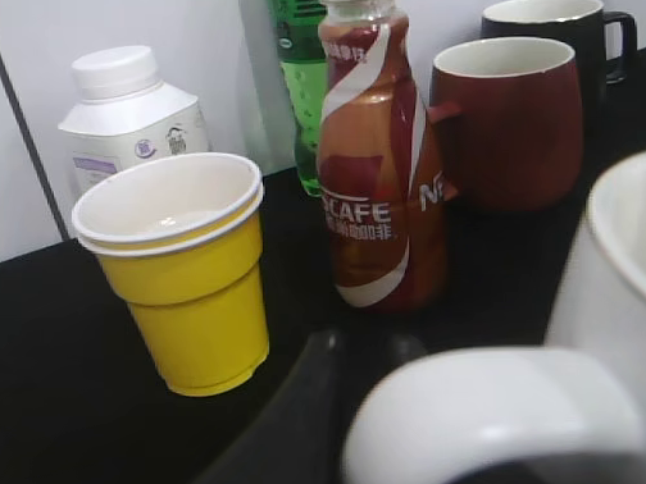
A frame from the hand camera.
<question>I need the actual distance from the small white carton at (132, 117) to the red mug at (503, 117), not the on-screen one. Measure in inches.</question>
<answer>7.3 inches.</answer>
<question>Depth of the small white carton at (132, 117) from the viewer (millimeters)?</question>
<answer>292 millimeters.</answer>
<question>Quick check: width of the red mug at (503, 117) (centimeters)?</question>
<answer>7.8 centimeters.</answer>
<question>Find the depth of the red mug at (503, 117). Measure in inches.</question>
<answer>13.0 inches.</answer>
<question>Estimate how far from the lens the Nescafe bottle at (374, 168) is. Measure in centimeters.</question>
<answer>25.6 centimeters.</answer>
